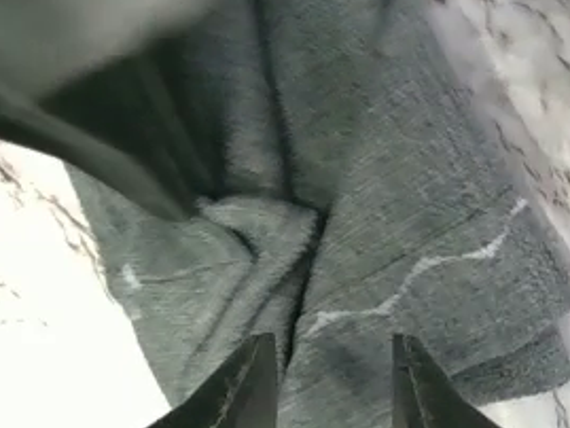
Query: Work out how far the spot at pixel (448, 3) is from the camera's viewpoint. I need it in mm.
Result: 168 mm
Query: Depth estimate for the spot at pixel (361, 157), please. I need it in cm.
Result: 16.2 cm
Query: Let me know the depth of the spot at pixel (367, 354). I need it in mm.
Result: 163 mm
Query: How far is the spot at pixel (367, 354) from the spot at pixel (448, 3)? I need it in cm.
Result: 7.3 cm
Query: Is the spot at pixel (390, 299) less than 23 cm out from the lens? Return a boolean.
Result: True
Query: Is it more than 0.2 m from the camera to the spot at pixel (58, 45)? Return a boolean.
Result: False
